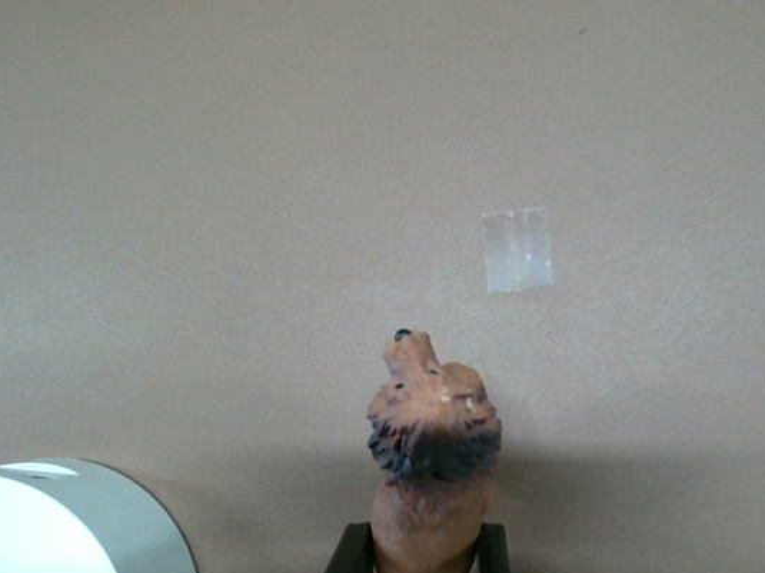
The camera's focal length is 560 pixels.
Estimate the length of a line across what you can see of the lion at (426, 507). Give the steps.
True size ≈ 2.9 cm
Endpoints: (373, 507), (486, 507)
Apparent size = 486 - 373 = 113 px
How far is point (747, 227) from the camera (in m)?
0.193
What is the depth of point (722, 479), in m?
0.187
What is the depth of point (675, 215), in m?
0.195
